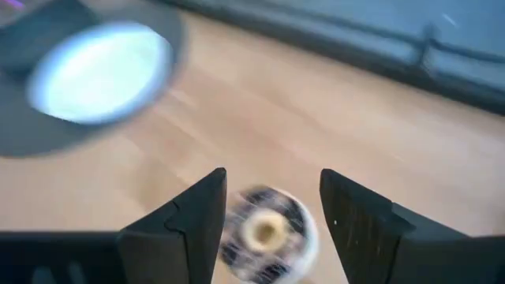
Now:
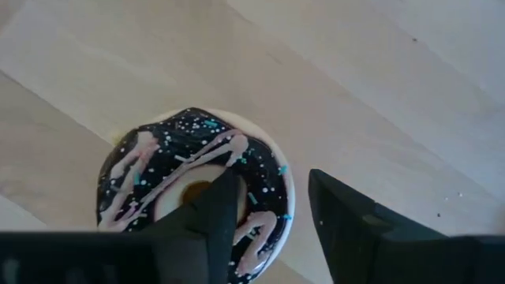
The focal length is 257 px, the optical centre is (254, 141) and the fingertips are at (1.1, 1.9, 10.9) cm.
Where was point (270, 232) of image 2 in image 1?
[299, 243]
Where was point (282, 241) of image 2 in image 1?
[308, 249]
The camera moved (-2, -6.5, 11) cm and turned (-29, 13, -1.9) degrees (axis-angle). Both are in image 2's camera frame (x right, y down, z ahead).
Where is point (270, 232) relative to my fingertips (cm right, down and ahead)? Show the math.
Match in image 1: (299, 243)
Lens distortion: small
Without the rotation = (299, 243) rotated by (29, -13, 1.9) degrees = (237, 107)
Disparity in y = 107 − 232 = -125 px
Pixels from centre = 107 − 141 = -34 px
Depth = (focal length × move down − pixels from centre × move ahead) ÷ disparity = (257 × (-6.5) − (-34) × 11) ÷ (-125) = (-1670.5 − (-374)) ÷ (-125) = -1296.5 ÷ (-125) = 10.4 cm
Right of the camera = (x − centre x) × depth ÷ focal length = (270 − 254) × 10.4 ÷ 257 = 0.6 cm
Down from the camera = (y − centre y) × depth ÷ focal length = (232 − 141) × 10.4 ÷ 257 = 3.7 cm
Offset = (right, down, depth) − fingertips = (0.6, 3.7, 10.4) − (1.1, 1.9, 10.9) = (-0.5, 1.8, -0.5) cm
If I closed now, would that point be between the fingertips? maybe
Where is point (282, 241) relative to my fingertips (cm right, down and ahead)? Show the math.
Match in image 1: (308, 249)
Lens distortion: small
Without the rotation = (308, 249) rotated by (29, -13, 1.9) degrees = (245, 112)
Disparity in y = 112 − 241 = -129 px
Pixels from centre = 112 − 141 = -29 px
Depth = (focal length × move down − pixels from centre × move ahead) ÷ disparity = (257 × (-6.5) − (-29) × 11) ÷ (-129) = (-1670.5 − (-319)) ÷ (-129) = -1351.5 ÷ (-129) = 10.5 cm
Right of the camera = (x − centre x) × depth ÷ focal length = (282 − 254) × 10.5 ÷ 257 = 1.1 cm
Down from the camera = (y − centre y) × depth ÷ focal length = (241 − 141) × 10.5 ÷ 257 = 4.1 cm
Offset = (right, down, depth) − fingertips = (1.1, 4.1, 10.5) − (1.1, 1.9, 10.9) = (0.0, 2.2, -0.4) cm
If I closed now, would that point be between the fingertips? no
